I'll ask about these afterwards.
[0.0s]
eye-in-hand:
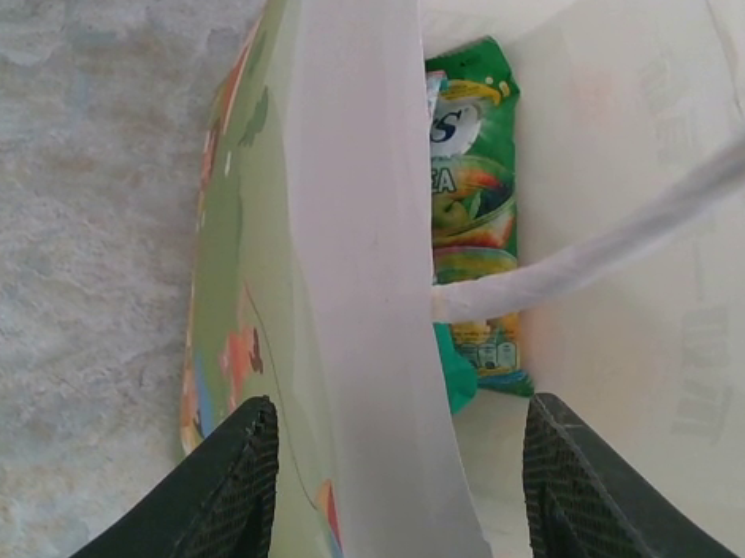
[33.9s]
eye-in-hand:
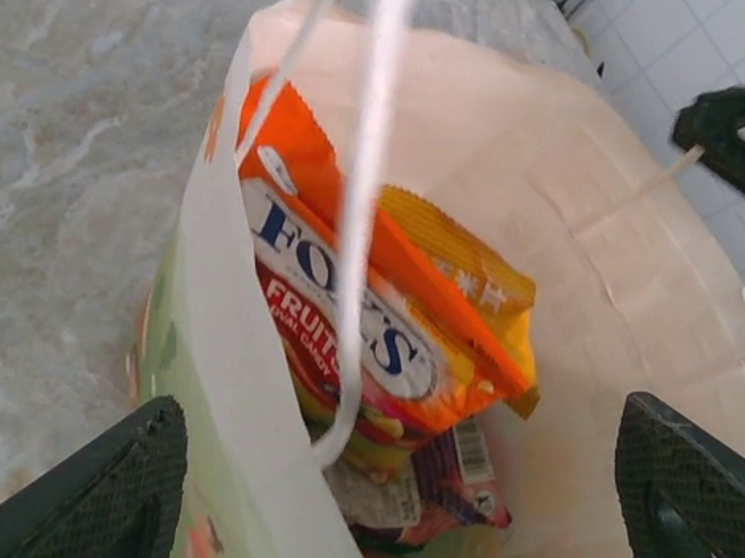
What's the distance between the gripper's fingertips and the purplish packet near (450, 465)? about 8.8 inches
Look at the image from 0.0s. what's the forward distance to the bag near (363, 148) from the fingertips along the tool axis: about 0.7 inches
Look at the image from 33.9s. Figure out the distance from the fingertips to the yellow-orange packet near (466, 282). about 3.9 inches
